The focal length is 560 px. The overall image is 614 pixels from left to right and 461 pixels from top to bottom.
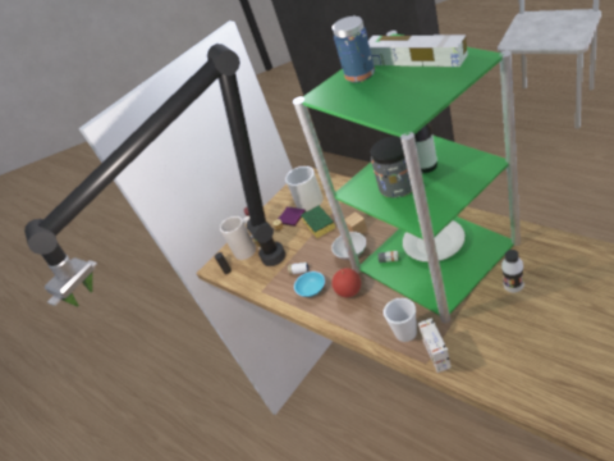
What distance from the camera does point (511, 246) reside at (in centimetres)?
134.0

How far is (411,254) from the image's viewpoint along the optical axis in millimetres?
1397

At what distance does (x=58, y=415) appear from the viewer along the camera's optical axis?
2581mm

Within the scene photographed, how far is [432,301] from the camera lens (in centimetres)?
129.0

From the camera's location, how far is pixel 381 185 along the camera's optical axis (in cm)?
120.0

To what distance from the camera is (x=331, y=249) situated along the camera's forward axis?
1.488 metres

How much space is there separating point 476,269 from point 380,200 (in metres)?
0.307

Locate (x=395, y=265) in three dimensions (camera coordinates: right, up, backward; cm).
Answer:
(22.6, -8.9, -140.8)

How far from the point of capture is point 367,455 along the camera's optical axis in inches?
78.32

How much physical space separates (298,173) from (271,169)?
20.1 cm

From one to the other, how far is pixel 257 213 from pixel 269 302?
23.2 cm

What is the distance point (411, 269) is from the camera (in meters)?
1.383

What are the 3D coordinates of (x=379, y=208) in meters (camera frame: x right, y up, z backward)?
(0.157, 0.048, -1.205)

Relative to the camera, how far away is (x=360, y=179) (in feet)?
4.256

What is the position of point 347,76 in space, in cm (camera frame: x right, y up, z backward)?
(8.1, 30.1, -111.1)

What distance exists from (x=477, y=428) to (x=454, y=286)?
34.89 inches

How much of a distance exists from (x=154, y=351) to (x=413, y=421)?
1.297 meters
